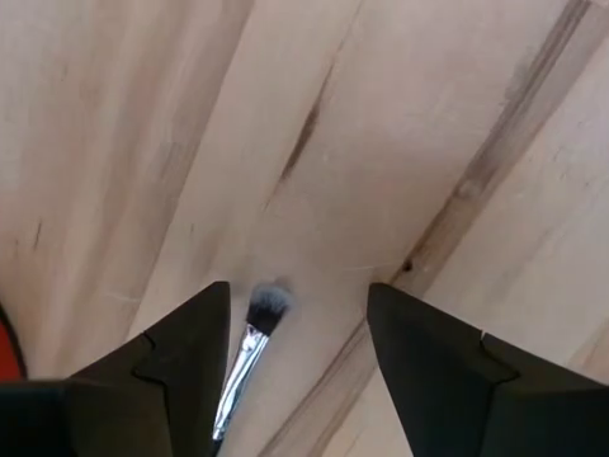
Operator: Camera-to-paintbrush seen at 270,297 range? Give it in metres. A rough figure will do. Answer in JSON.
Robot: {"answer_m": 0.11}
